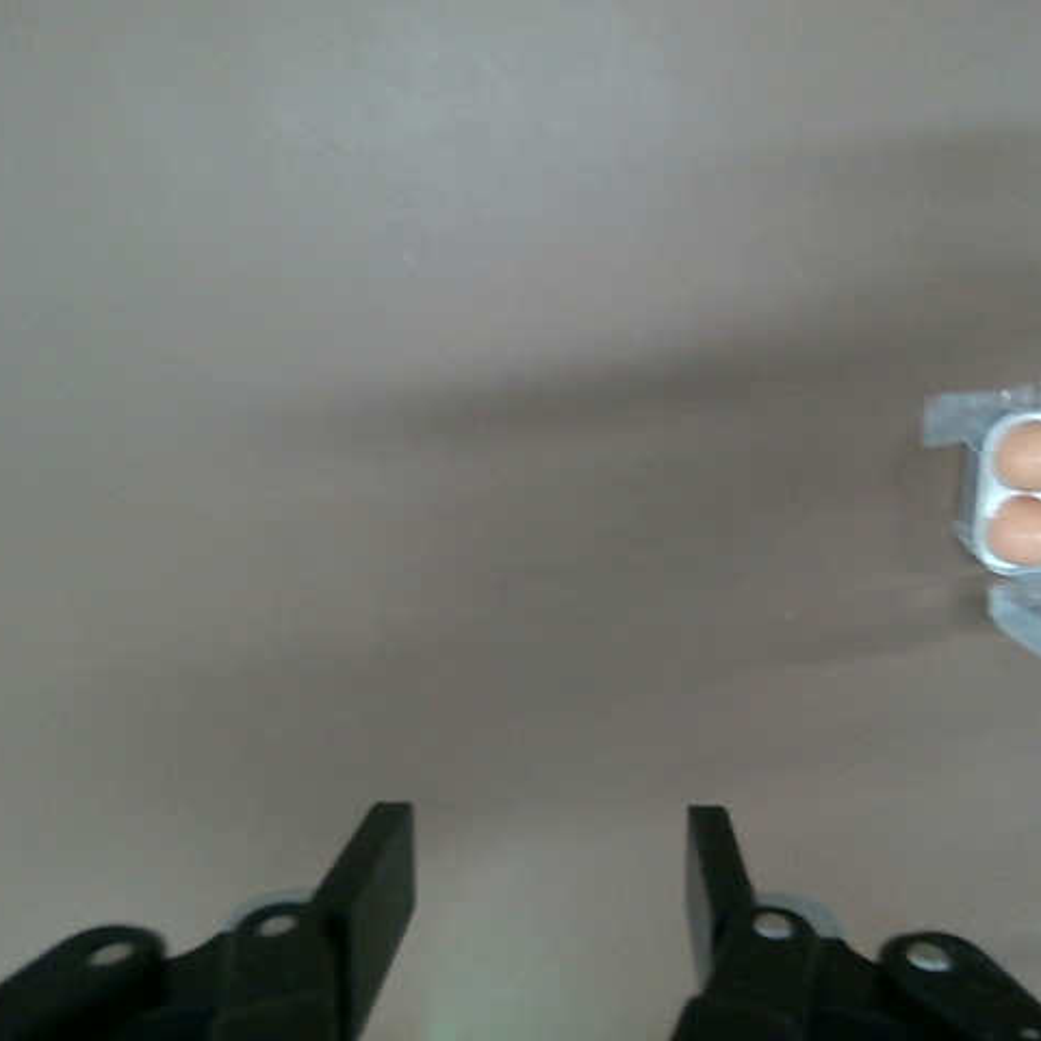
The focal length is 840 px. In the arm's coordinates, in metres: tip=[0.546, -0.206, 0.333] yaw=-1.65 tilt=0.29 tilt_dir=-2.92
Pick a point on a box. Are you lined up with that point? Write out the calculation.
Box: at (972, 493)
Where the gripper would land: (526, 428)
Error right in the image ≈ 0.261 m
Error up in the image ≈ -0.046 m
Image right, in the arm's axes = (cos(yaw), sin(yaw)) = (cos(-1.65), sin(-1.65)) = (-0.079, -0.997)
Image up, in the arm's axes = (-sin(yaw), cos(yaw)) = (0.997, -0.079)
Move = error right × image right + error up × image up = 0.261 × (-0.079, -0.997) + (-0.046) × (0.997, -0.079) = (-0.066, -0.257) m
New position = tip + move = (0.546, -0.206) + (-0.066, -0.257) = (0.480, -0.463) m
Length of the move = √((-0.066)² + (-0.257)²) = 0.265 m
Lined up (within 0.02 m)? 0.265 ≥ 0.02, so no
